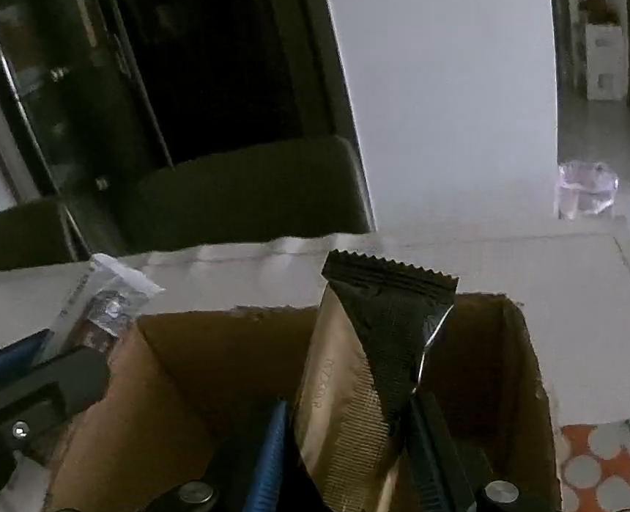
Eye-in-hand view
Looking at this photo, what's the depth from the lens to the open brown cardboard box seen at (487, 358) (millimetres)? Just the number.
236

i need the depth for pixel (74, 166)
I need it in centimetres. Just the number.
171.1

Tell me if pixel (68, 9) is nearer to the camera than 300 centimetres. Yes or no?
yes

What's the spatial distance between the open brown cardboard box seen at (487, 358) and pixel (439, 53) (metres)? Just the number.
1.072

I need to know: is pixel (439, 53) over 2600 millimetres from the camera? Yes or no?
no

